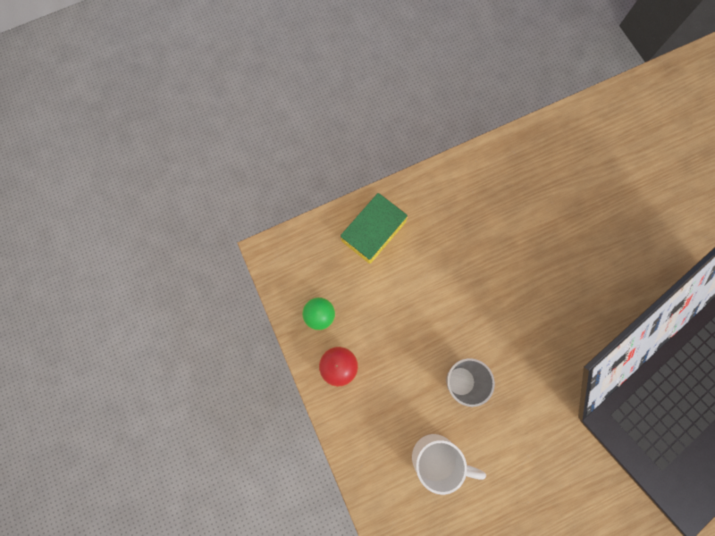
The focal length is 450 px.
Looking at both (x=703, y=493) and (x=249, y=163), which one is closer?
(x=703, y=493)

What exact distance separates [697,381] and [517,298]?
0.317 metres

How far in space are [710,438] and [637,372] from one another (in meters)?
0.145

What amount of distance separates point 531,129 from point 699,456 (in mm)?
631

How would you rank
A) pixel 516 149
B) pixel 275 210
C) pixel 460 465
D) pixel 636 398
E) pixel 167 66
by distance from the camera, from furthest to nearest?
pixel 167 66
pixel 275 210
pixel 516 149
pixel 636 398
pixel 460 465

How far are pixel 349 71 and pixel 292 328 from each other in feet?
3.752

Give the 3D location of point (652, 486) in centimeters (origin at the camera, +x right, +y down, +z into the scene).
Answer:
(47.1, 34.8, 72.0)

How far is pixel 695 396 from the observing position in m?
0.748

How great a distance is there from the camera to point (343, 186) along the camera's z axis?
4.954 ft

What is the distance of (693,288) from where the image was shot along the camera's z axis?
0.653 meters

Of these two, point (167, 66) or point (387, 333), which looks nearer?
point (387, 333)

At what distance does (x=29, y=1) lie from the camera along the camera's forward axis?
1.627 metres

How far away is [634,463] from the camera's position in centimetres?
72.9

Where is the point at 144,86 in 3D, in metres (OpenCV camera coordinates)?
(-0.764, -0.652, 1.619)

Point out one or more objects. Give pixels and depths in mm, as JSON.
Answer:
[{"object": "ball", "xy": [318, 314], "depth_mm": 754}, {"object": "mug", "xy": [441, 464], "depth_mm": 744}, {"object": "sponge", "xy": [374, 228], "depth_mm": 807}, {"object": "cup", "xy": [470, 382], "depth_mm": 772}]

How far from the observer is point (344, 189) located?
4.944 ft

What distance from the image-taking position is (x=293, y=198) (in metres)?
1.505

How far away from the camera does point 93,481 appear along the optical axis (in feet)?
4.338
